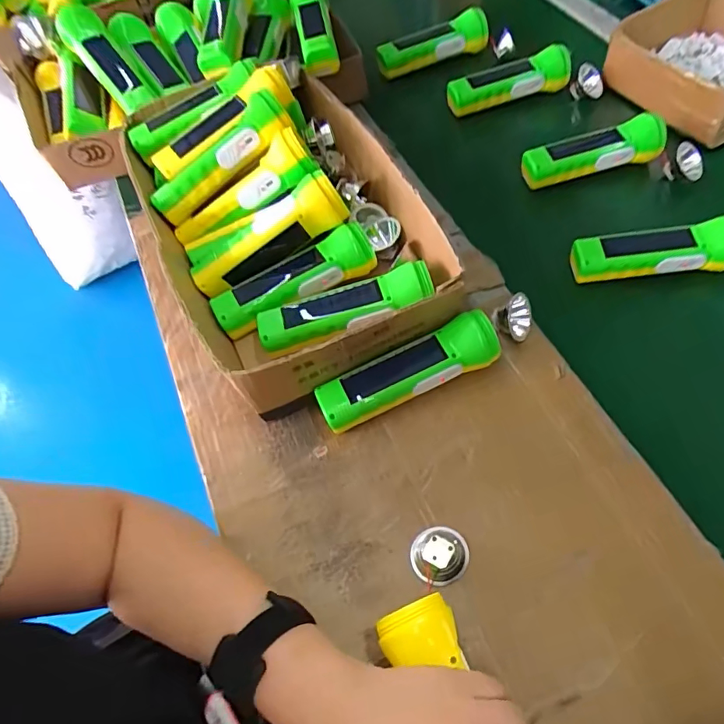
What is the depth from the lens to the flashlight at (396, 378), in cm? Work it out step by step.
Edges: (322, 416), (496, 328)
Real size parallel to the image plane ≈ 17.4 cm
Size in pixels = sqrt((496 - 322)^2 + (416 - 328)^2) = 195 px
Focal length ≈ 480 px
Depth = focal length * real size / size in pixels = 480 * 17.4 / 195 = 42.8 cm
